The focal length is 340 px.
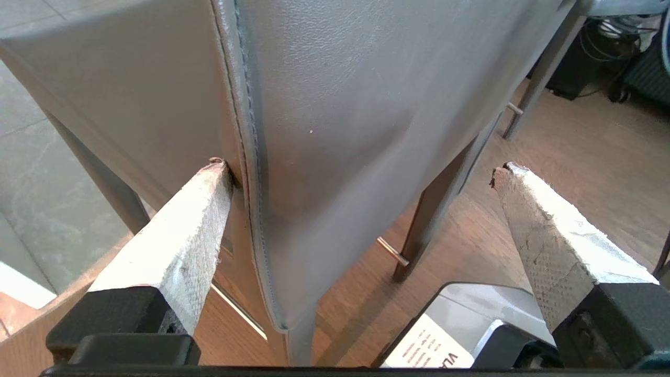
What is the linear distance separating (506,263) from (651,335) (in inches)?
37.95

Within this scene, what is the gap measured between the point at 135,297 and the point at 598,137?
1.635m

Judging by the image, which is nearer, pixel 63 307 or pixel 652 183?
pixel 63 307

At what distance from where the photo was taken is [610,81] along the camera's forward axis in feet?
4.293

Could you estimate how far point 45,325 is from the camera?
2.272ft

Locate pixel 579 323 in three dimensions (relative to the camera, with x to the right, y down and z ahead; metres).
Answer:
(0.060, 0.032, 0.083)

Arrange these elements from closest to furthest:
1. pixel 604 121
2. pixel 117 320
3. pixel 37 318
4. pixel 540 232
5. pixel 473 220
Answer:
pixel 117 320
pixel 540 232
pixel 37 318
pixel 473 220
pixel 604 121

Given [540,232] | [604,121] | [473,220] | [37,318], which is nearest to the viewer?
[540,232]

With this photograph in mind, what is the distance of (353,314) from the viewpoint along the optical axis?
789mm

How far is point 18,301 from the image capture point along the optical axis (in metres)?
0.709

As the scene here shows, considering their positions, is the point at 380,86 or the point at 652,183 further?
the point at 652,183

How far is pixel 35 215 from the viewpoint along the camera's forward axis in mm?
844

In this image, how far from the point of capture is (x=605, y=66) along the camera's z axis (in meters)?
1.221

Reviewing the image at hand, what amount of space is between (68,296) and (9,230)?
0.846ft

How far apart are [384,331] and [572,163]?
3.048 feet

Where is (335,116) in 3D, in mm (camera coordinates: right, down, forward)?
(0, -26, 115)

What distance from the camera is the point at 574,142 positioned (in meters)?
1.257

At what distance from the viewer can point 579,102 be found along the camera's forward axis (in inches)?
56.03

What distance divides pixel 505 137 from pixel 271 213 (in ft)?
4.195

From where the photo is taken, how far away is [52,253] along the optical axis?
0.789 m

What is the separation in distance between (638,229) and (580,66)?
0.594 metres

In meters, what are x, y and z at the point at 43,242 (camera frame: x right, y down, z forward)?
(-0.704, 0.114, 0.804)
